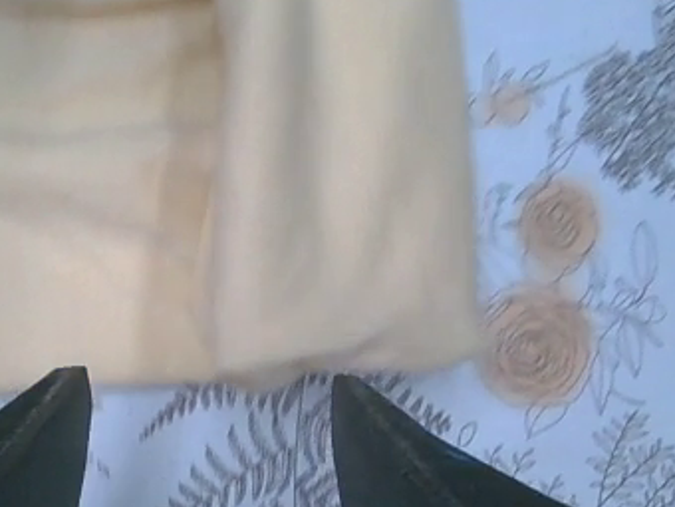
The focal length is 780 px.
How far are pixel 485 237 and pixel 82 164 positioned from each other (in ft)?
0.437

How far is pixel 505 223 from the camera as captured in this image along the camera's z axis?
26.7 cm

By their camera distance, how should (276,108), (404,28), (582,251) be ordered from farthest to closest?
(582,251) > (404,28) > (276,108)

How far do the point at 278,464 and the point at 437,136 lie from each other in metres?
0.112

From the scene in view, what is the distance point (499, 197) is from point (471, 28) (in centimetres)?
5.7

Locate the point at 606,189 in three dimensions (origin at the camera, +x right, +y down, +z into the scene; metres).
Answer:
(0.087, -0.021, 0.274)

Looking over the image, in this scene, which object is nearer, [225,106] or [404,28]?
[225,106]

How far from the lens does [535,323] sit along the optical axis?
0.267 meters

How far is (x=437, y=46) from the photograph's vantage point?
0.772 feet

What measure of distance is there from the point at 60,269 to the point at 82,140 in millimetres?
42

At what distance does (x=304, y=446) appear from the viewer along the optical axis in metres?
0.250

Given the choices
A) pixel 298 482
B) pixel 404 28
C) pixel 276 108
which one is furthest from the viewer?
pixel 298 482

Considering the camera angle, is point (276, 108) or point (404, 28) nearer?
point (276, 108)

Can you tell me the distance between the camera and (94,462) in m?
0.237

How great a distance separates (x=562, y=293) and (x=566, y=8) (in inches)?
3.72

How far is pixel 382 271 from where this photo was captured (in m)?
0.206

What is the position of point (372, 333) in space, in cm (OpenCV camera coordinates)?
(0.8, 2.0, 20.1)

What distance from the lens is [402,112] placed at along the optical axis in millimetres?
219

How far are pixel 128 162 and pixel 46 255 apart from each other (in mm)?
40

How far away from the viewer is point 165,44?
24.2cm

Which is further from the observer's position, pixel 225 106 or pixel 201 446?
pixel 201 446

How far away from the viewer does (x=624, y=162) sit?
0.276 m

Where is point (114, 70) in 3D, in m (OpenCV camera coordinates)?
(-0.070, -0.058, 0.241)
